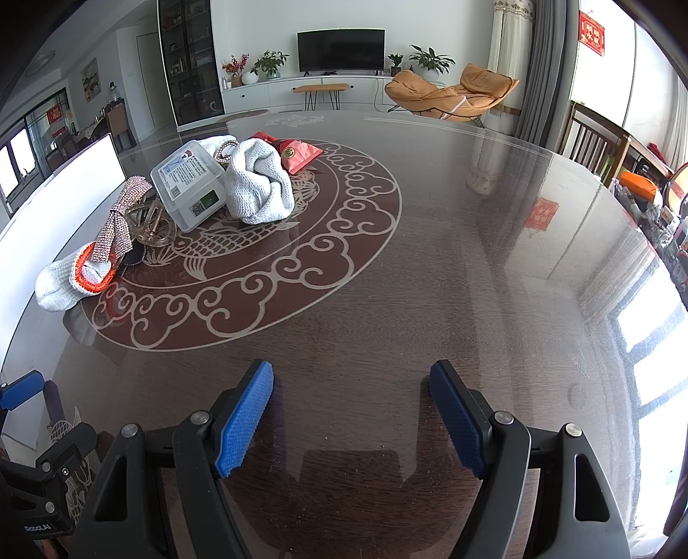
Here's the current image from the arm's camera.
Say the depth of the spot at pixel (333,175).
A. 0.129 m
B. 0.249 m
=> B. 0.249 m
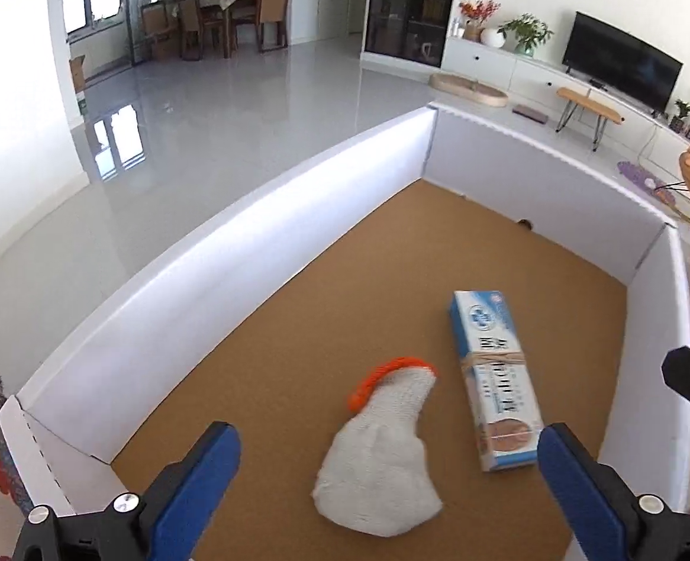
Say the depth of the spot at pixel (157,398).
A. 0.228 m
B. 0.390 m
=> A. 0.228 m
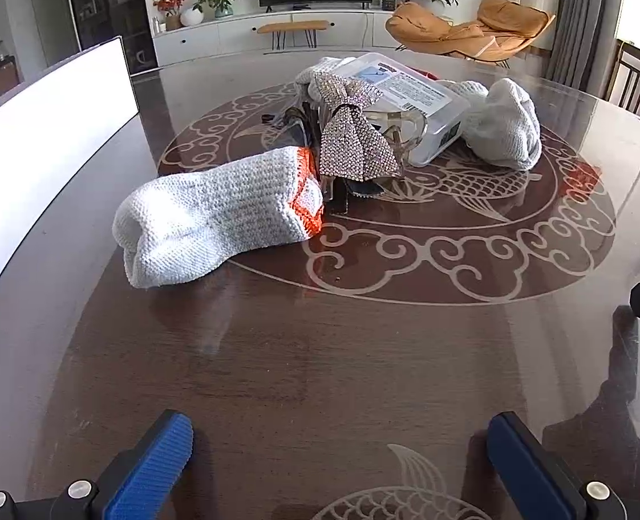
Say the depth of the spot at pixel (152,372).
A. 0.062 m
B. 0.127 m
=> B. 0.127 m
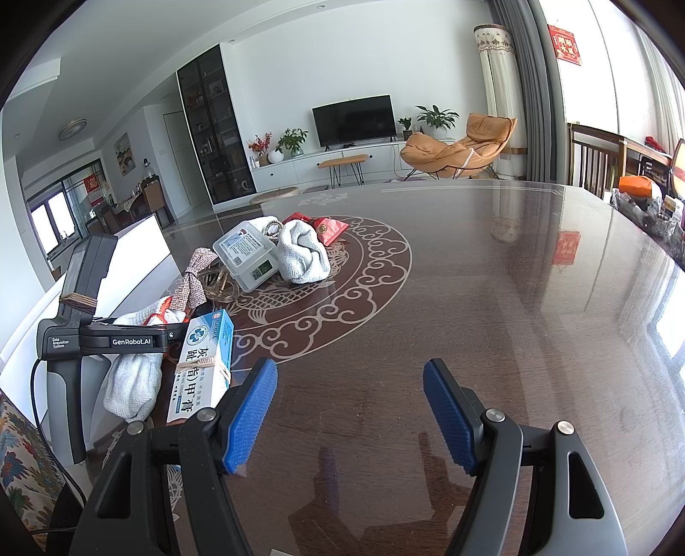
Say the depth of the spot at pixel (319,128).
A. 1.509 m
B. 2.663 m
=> B. 2.663 m
